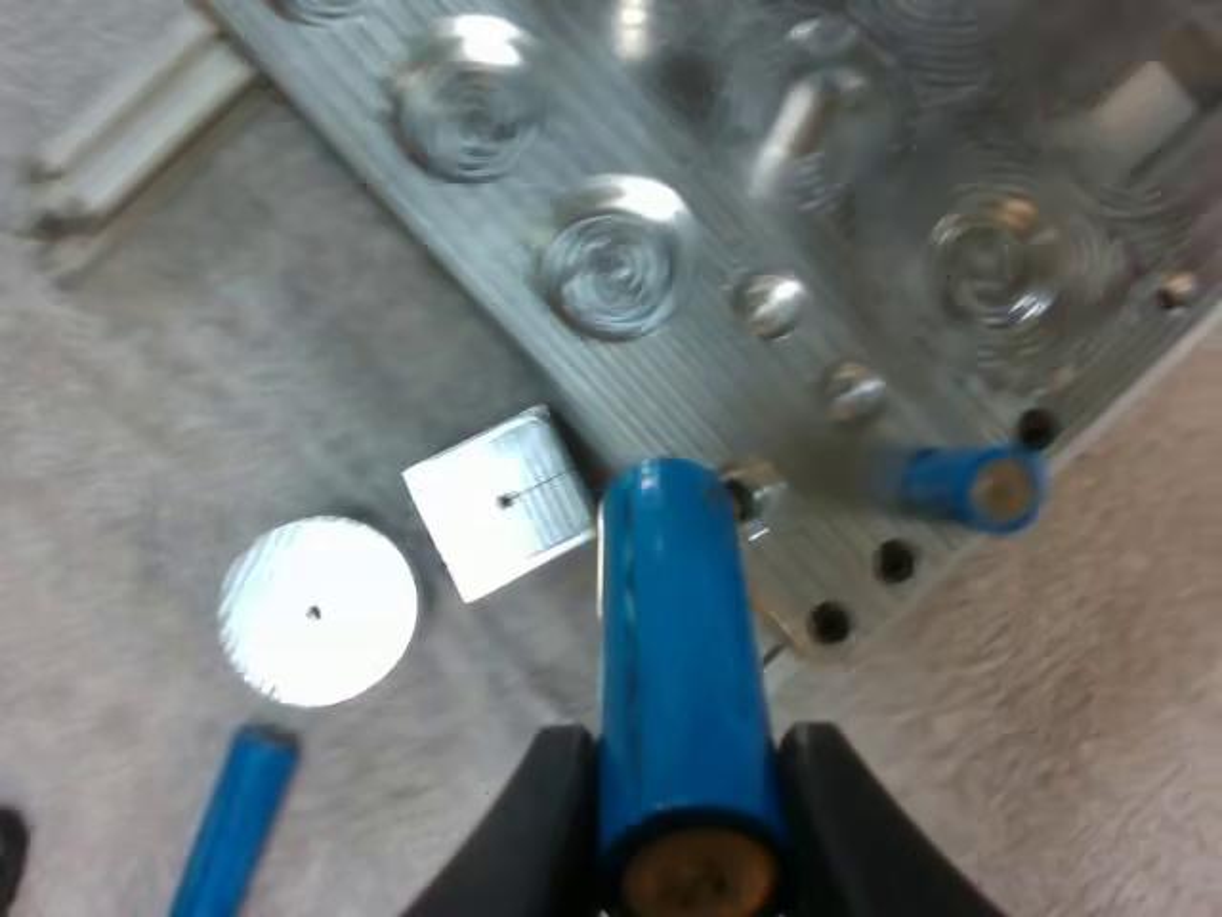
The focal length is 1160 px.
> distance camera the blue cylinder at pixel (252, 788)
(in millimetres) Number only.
318
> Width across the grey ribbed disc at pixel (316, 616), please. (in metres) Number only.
0.052
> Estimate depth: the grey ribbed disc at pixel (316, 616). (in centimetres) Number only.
30.6
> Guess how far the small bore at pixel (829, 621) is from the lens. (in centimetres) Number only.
28.2
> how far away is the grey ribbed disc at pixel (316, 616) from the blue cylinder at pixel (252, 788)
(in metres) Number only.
0.053
